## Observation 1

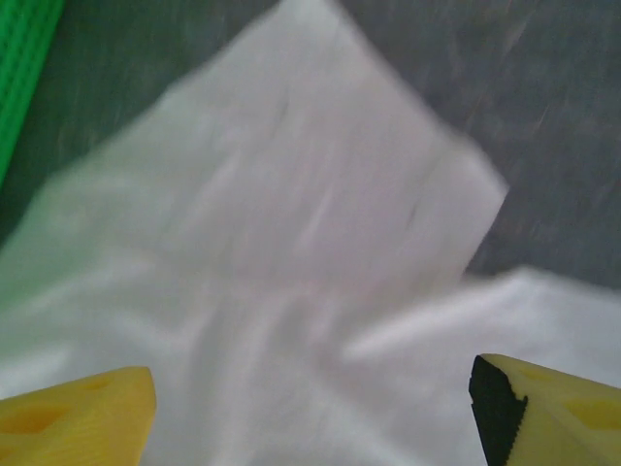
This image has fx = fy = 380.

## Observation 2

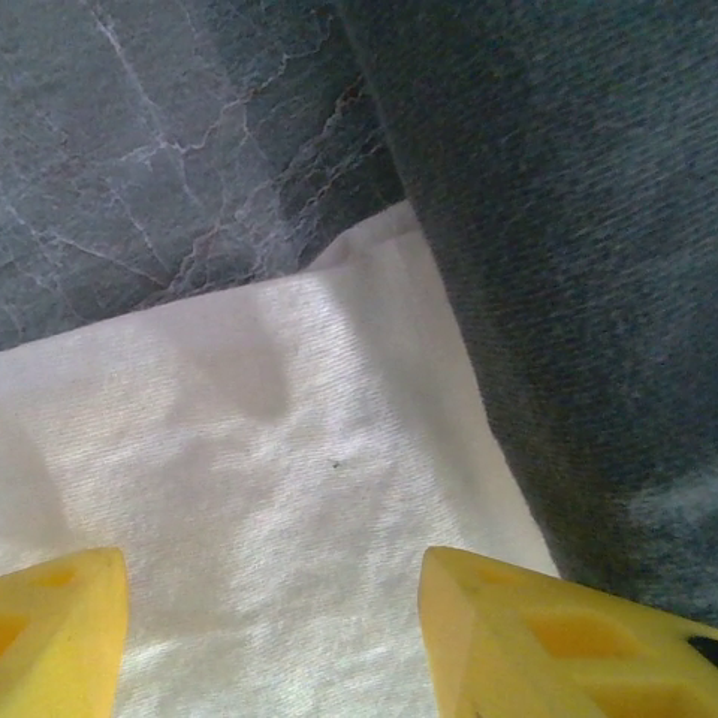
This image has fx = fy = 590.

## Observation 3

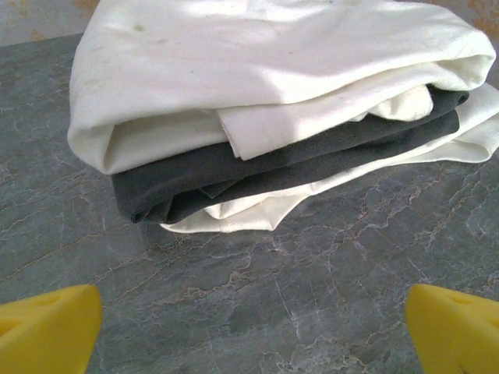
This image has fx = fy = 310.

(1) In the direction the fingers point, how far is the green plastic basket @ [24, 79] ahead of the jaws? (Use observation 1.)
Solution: About 14.3 centimeters along the axis.
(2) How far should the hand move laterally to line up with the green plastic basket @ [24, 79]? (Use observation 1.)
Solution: Around 15.1 centimeters to the left.
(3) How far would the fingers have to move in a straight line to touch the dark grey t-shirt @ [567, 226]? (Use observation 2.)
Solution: About 6.6 centimeters.
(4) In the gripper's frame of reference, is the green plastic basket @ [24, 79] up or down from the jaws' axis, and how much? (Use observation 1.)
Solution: Go 5.9 centimeters up.
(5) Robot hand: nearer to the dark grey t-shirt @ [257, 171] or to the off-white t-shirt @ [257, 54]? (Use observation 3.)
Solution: Should be the dark grey t-shirt.
